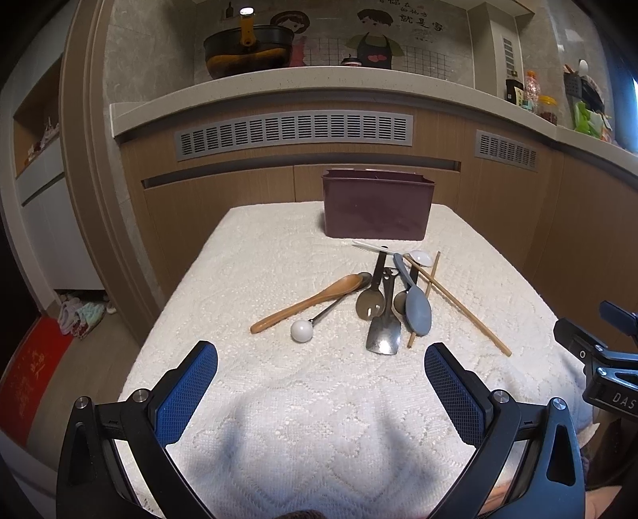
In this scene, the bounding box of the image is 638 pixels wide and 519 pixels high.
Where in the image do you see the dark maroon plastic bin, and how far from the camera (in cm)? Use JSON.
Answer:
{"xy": [377, 205], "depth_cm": 37.6}

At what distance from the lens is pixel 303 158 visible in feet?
1.764

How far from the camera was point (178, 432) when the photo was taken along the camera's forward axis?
0.063 meters

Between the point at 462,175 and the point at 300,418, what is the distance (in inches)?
26.13

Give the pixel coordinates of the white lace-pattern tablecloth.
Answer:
[278, 399]

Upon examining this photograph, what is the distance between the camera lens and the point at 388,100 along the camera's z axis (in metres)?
0.452

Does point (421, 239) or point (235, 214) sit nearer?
point (421, 239)

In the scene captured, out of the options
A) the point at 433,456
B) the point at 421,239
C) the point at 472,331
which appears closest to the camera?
the point at 433,456

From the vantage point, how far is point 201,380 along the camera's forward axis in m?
0.090

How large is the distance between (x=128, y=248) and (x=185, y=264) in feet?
0.633

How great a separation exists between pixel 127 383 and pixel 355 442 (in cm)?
22.3

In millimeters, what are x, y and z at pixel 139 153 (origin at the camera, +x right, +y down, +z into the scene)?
(-492, -318, 480)

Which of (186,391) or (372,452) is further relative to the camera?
(372,452)

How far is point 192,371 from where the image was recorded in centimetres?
8.3

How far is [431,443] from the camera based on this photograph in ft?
0.448

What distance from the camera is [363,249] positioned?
38.0cm

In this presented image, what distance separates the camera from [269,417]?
16.5 centimetres

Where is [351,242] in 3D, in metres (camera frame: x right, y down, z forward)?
(0.053, -0.045, 0.401)

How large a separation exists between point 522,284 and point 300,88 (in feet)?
1.851
